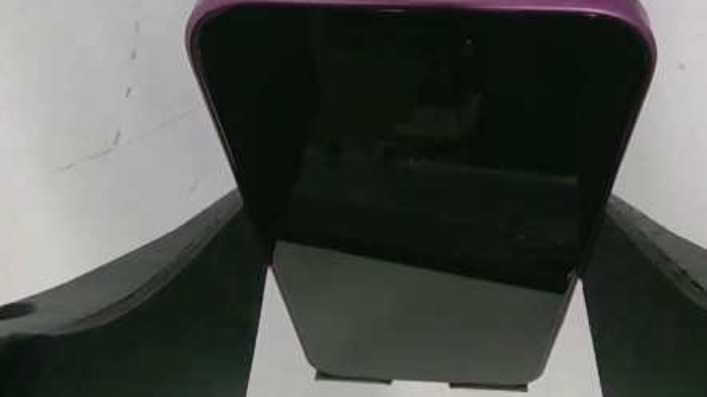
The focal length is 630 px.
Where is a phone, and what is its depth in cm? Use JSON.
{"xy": [424, 130], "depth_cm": 10.6}
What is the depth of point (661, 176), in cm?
24.8
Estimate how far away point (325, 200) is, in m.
0.123
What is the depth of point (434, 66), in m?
0.096
